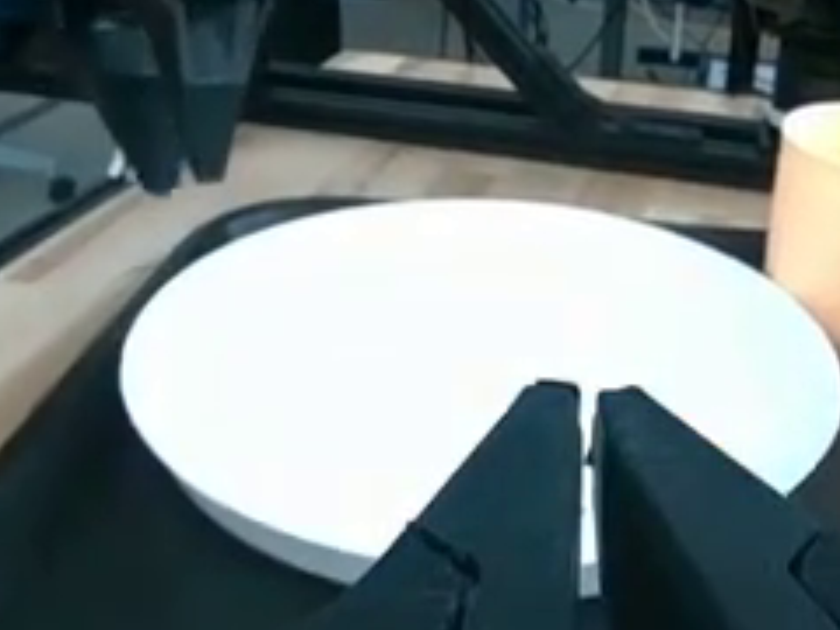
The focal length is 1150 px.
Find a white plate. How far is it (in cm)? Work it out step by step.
Location: (334, 358)
Opposite edges: (142, 436), (797, 302)
Apparent size = sqrt((797 - 142)^2 + (436 - 302)^2) = 669 px
Actual size ≈ 24.7 cm
Depth = focal length * actual size / apparent size = 1150 * 24.7 / 669 = 42.5 cm
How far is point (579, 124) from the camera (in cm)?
68.3
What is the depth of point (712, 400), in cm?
42.2
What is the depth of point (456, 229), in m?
0.514
